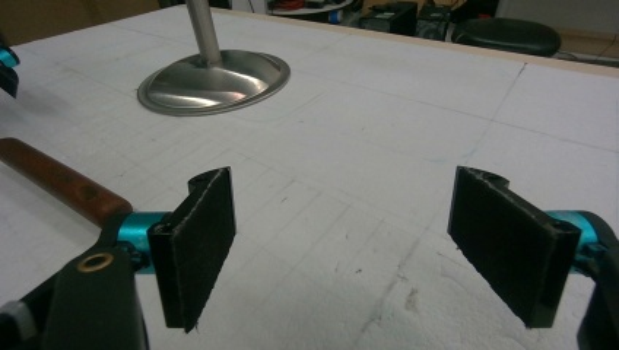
In this picture, how far from the camera is pixel column 298, row 28 (cm)? Round it. Use a full sentence. -> The distance from the camera to pixel column 298, row 28 comes out to 44 cm.
In this picture, how far from the camera is pixel column 295, row 330 (cm)? Round it. Use a full sentence. -> The distance from the camera to pixel column 295, row 330 comes out to 12 cm.
In this picture, how far from the camera is pixel column 56, row 235 (cm)? Round it. Use a full sentence. -> The distance from the camera to pixel column 56, row 235 comes out to 17 cm.
In this picture, how far from the camera is pixel column 184, row 43 (cm)? Round it. Use a full sentence. -> The distance from the camera to pixel column 184, row 43 comes out to 42 cm.
